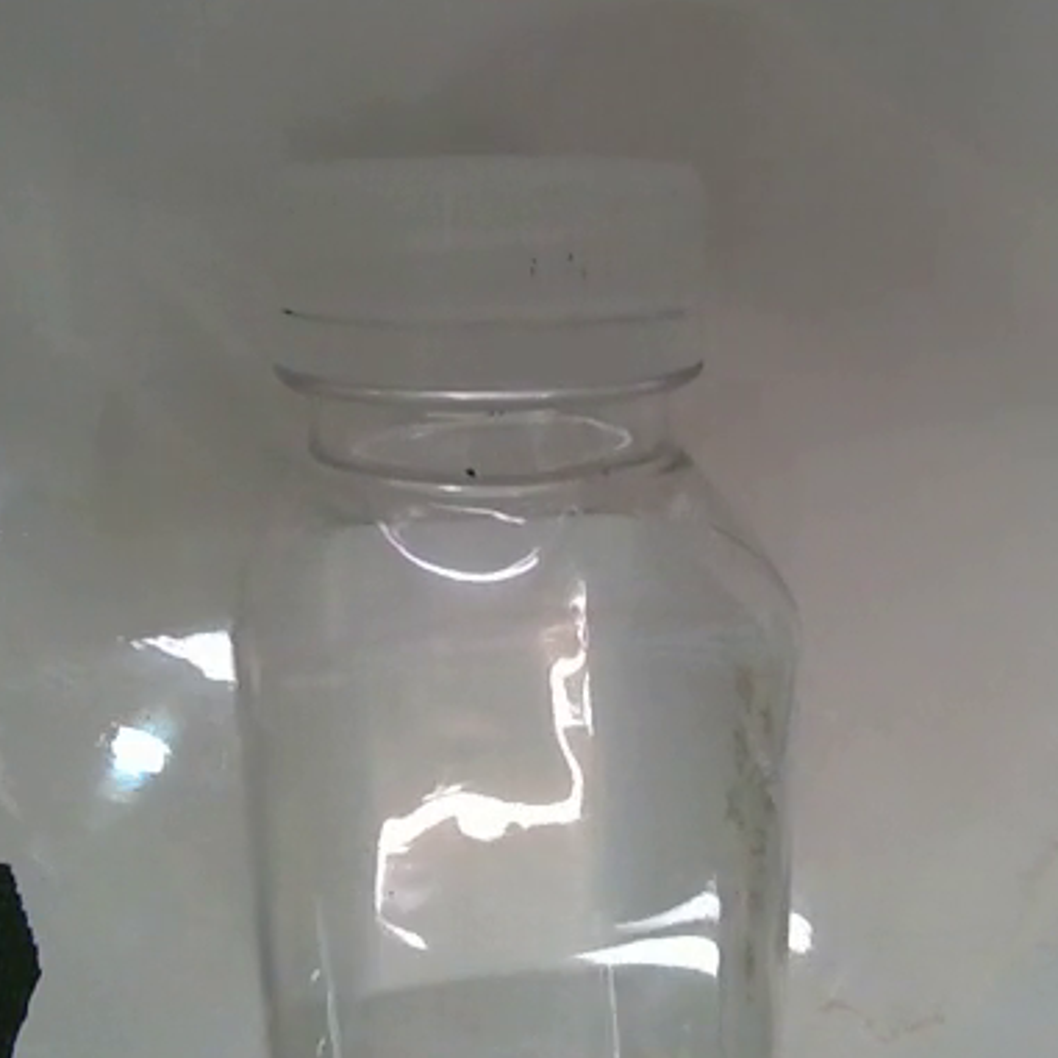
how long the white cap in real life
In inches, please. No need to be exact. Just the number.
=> 2
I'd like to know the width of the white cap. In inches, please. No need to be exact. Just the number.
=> 1
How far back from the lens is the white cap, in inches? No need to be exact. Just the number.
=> 5
